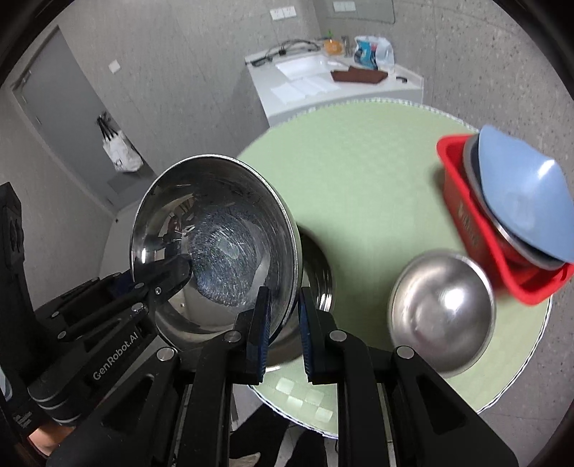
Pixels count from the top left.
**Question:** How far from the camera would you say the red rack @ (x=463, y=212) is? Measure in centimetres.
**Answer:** 18.2cm

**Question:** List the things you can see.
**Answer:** Metal bowls, red container, blue item, green table, white surface with items, black gripper.

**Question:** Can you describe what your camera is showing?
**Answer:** A black gripper holds a shiny metal bowl over a green tabletop with other metal bowls and a red container with a blue item in it, while a white surface with assorted items stands in the background.

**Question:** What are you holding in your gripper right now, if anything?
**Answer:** A shiny metal bowl.

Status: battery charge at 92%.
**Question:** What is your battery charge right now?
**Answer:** My battery charge is at 92%.

